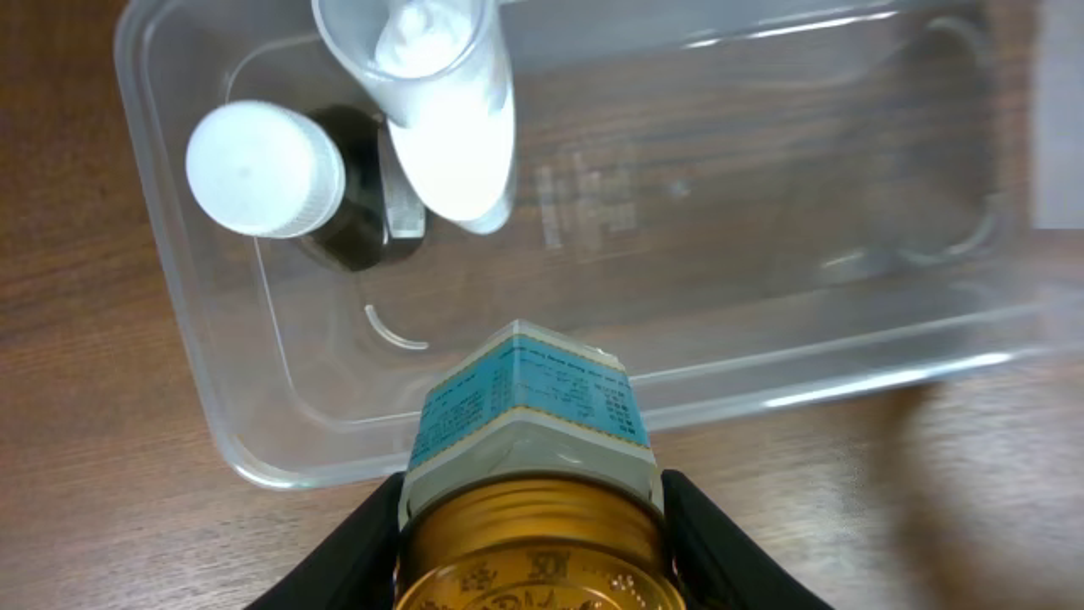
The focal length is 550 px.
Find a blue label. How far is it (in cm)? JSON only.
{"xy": [529, 375], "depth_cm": 9.1}
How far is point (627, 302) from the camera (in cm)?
24.5
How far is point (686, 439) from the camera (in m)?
0.26
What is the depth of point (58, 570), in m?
0.25
